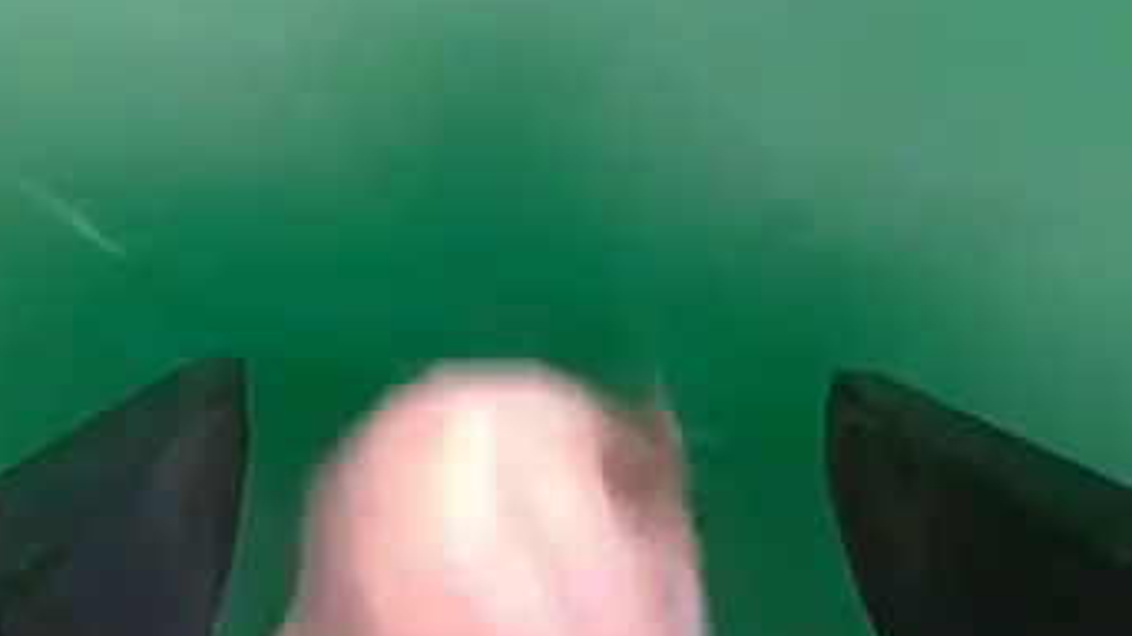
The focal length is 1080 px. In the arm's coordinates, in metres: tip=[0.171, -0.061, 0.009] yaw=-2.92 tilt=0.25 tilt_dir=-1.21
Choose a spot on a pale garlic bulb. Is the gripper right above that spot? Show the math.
Pale garlic bulb: at (494, 607)
Spot straight below the gripper: (541, 361)
Error right in the picture ≈ -0.006 m
Error up in the picture ≈ -0.017 m
Picture right, in the arm's axes = (cos(yaw), sin(yaw)) = (cos(-2.92), sin(-2.92)) = (-0.976, -0.220)
Picture up, in the arm's axes = (-sin(yaw), cos(yaw)) = (0.220, -0.976)
Move = error right × picture right + error up × picture up = -0.006 × (-0.976, -0.220) + (-0.017) × (0.220, -0.976) = (0.002, 0.018) m
Goal = tip + move = (0.171, -0.061) + (0.002, 0.018) = (0.173, -0.043) m
Length of the move = √(0.002² + 0.018²) = 0.018 m
Lined up (within 0.02 m)? 0.018 < 0.02, so yes
